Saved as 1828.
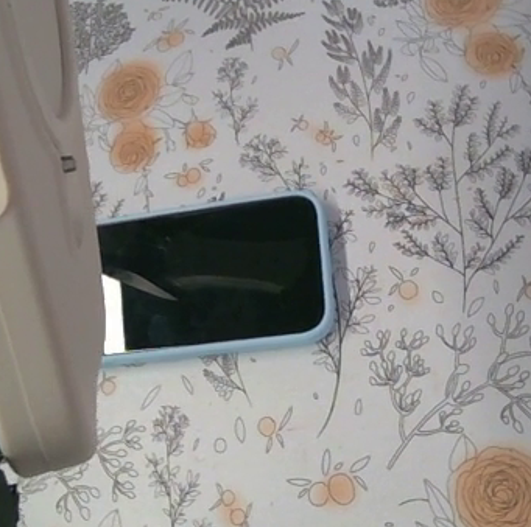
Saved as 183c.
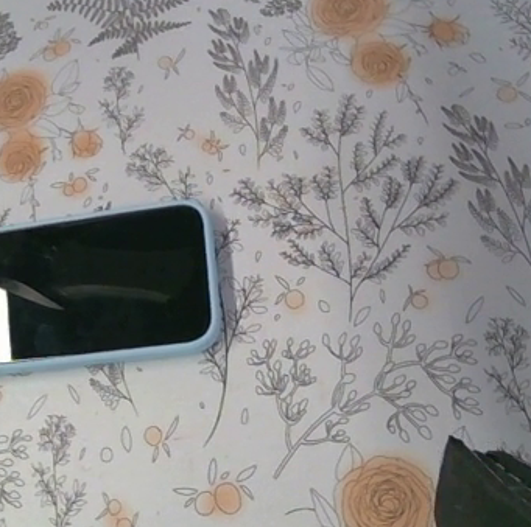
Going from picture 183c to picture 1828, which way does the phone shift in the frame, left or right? right
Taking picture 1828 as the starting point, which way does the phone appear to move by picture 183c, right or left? left
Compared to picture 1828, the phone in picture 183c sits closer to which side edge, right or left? left
